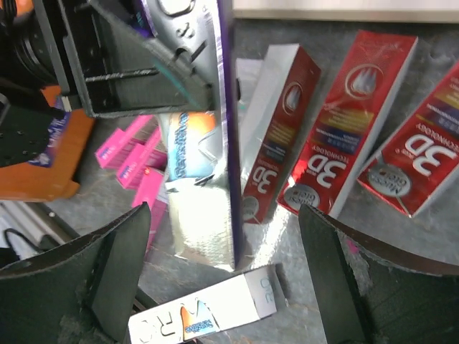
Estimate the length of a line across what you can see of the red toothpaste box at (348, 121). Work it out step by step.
Actual size: about 5.9 cm
Edges: (321, 109), (377, 135)
Size in pixels = sqrt((377 - 321)^2 + (135 - 109)^2) = 62 px
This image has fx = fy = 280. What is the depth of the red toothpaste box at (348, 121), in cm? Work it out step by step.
Distance from the camera = focal length * actual size / size in pixels = 280 * 5.9 / 62 = 26.6 cm
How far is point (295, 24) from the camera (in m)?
0.361
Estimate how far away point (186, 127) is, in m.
0.166
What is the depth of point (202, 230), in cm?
17.0
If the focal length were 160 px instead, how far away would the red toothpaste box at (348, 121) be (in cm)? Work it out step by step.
Distance from the camera = focal length * actual size / size in pixels = 160 * 5.9 / 62 = 15.2 cm
